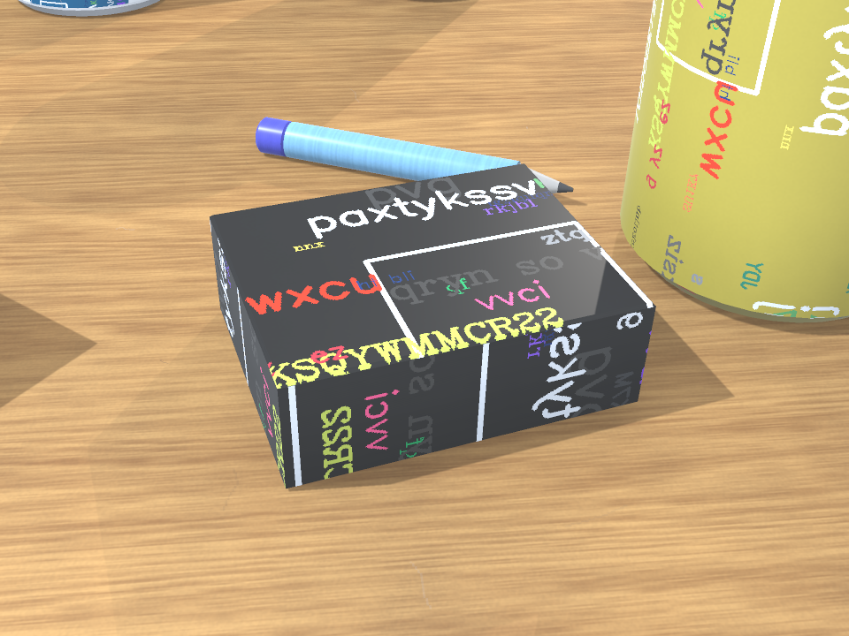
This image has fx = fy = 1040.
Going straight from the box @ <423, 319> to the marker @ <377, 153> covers 11.6 cm.
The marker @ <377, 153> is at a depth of 32.3 cm.
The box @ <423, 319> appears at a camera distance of 22.1 cm.
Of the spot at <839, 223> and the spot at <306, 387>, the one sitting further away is the spot at <839, 223>.
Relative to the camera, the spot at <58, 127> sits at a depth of 35.3 cm.
